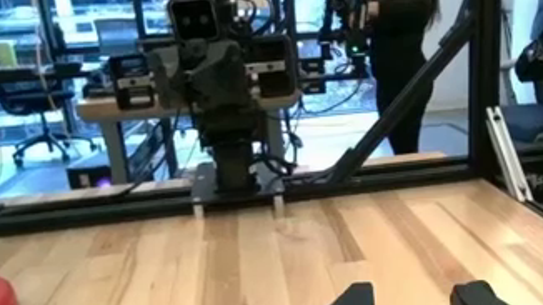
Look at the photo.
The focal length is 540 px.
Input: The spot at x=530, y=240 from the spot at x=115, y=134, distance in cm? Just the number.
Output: 183.6
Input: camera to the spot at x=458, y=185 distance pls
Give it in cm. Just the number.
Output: 76.9
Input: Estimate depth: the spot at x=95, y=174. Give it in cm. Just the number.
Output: 282.9
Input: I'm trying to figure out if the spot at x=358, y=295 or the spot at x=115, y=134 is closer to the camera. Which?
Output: spot at x=358, y=295
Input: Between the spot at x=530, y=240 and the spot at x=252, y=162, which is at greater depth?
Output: spot at x=252, y=162
